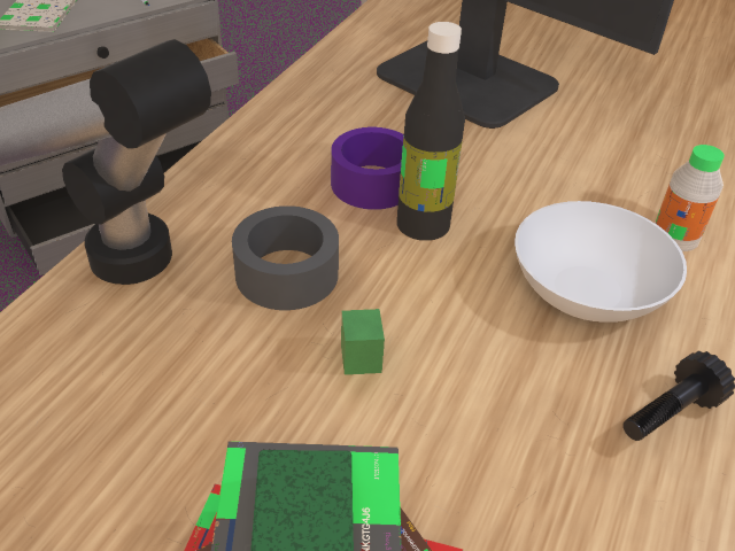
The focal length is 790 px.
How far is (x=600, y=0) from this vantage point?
3.059 ft

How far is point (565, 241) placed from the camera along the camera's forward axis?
848mm

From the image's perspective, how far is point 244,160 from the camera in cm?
97.0

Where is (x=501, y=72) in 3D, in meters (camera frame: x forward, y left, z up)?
(1.134, -0.190, 0.289)

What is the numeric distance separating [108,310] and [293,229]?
205 mm

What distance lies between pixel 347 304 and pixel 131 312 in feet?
0.702

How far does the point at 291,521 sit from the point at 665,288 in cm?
48.9

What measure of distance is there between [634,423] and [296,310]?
1.068 feet

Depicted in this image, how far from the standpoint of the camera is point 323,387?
2.330 ft

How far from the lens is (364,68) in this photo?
115.3 cm

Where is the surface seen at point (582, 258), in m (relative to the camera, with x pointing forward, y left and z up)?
(0.847, -0.227, 0.018)

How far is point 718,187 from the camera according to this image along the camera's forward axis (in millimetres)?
822

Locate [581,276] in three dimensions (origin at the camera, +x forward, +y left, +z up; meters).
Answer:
(0.829, -0.222, -0.001)

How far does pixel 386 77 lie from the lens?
1.118m

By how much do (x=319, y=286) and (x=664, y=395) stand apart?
32.6cm

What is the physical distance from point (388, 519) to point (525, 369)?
29.4cm

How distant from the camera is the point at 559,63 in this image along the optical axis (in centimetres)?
118.1

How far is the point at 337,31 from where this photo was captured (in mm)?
1238
